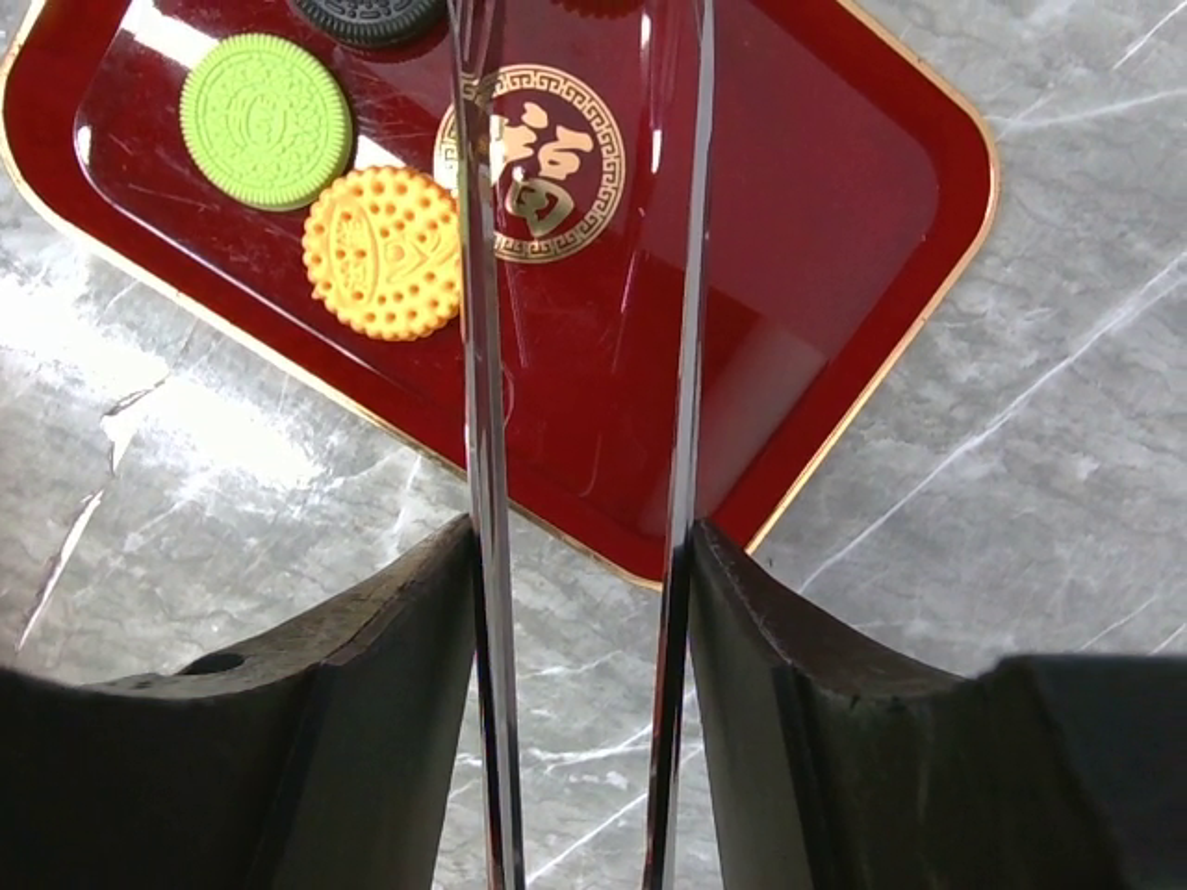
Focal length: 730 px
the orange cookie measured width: 4 cm
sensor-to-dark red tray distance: 22 cm
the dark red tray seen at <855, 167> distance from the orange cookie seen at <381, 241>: 14 cm
